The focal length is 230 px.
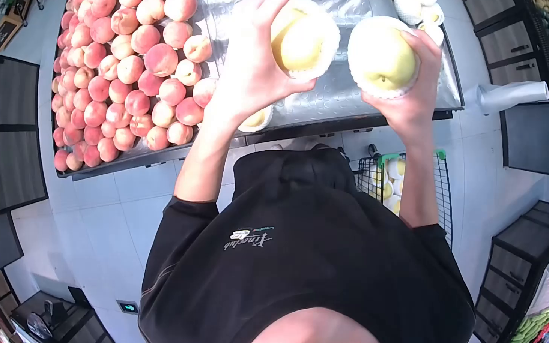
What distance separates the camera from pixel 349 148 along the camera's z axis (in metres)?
1.553

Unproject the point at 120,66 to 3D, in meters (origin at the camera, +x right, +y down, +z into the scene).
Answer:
(-0.407, -0.273, 0.463)

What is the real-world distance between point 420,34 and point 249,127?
0.430 meters

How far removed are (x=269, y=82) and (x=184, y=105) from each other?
39.8cm

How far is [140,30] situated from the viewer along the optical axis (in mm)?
416

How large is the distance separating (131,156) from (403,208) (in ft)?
2.412

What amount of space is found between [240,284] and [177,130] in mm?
465

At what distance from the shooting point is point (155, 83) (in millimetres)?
513

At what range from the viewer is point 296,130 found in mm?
718

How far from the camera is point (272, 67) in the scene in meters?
0.212

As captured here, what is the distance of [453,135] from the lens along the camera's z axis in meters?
1.656

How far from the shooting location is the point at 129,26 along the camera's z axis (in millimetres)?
410

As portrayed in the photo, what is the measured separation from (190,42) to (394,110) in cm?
45.9

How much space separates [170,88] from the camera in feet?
1.637

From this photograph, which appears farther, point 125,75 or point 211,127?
point 125,75

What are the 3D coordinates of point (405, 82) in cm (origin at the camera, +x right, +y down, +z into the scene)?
(15.1, -10.1, 22.0)

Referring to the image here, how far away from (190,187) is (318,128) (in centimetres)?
50.1

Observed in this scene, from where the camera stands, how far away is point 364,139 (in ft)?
5.137

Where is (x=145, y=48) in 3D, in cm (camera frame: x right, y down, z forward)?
(-32.2, -30.4, 44.7)
